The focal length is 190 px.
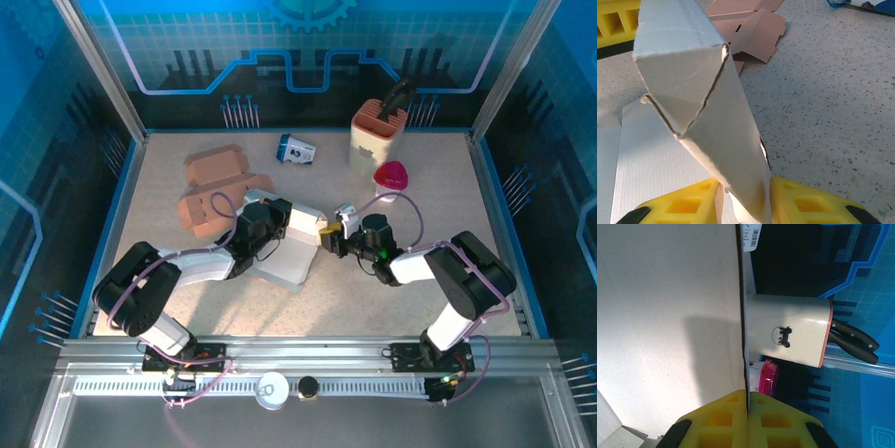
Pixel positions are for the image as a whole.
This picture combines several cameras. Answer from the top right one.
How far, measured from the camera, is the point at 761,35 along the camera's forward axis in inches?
11.21

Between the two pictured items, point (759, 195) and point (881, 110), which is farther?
point (881, 110)

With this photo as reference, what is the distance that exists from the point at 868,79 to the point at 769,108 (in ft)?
0.354

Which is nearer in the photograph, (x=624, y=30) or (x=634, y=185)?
(x=624, y=30)

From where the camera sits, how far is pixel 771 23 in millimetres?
298

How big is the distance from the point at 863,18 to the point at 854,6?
4.2cm

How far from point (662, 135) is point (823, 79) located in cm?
20.7

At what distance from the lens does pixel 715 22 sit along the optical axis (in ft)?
1.195

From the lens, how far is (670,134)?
23.7 centimetres

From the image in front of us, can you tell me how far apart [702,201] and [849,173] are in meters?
0.128

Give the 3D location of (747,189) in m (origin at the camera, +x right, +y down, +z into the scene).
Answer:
(0.000, 0.032, 0.079)

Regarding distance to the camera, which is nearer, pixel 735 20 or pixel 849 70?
pixel 849 70

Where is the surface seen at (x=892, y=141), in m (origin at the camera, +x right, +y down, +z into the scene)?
(0.118, 0.024, 0.155)

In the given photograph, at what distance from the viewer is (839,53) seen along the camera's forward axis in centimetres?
24.1

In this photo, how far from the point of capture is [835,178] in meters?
0.150

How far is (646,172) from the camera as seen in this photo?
20.9 centimetres

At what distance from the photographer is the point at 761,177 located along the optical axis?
0.090 metres
